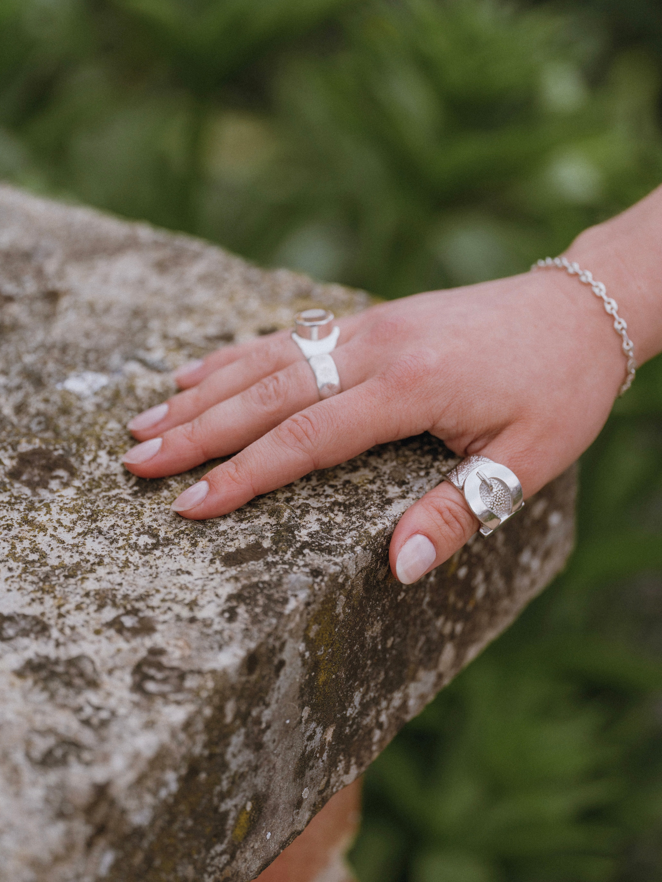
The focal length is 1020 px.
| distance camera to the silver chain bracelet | 347 mm |
